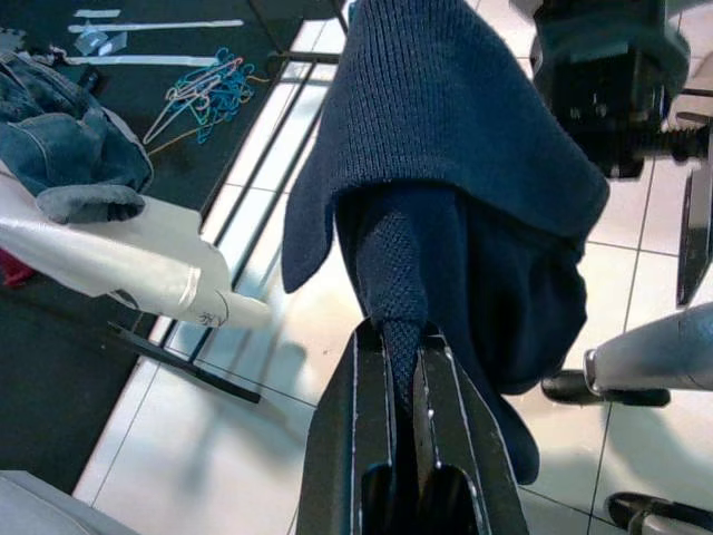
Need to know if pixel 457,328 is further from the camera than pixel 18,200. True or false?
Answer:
false
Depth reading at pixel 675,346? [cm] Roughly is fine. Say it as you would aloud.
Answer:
forty-seven centimetres
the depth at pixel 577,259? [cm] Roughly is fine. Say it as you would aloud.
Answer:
seventeen centimetres
